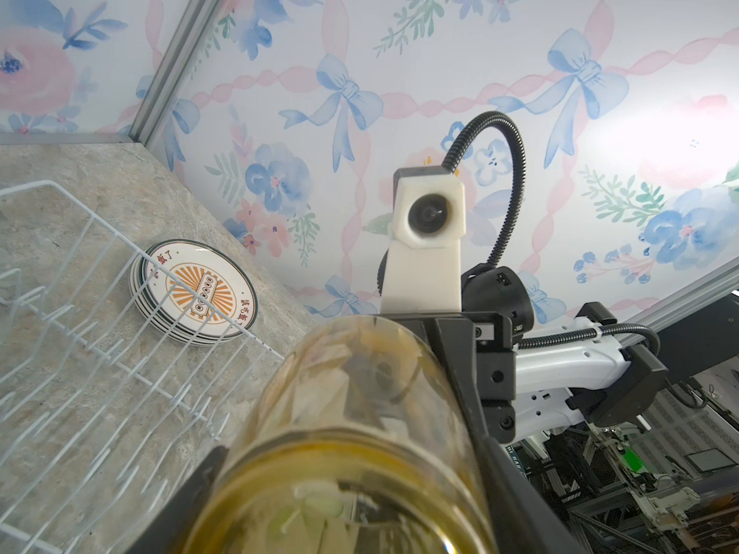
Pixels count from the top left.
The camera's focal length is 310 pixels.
Let me check the distance from point <574, 33> to point <348, 256>. In mm, please. Return JSON. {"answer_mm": 523}
Let me check the distance from point <47, 476> to point <313, 238>. In mm, please. Return JSON. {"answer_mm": 547}
Let me check the distance from point <51, 484> to point <420, 267>. In mm, please. Return JSON. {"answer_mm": 358}
Is it more than 460 mm from the camera to point <230, 69>? Return JSON. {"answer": true}
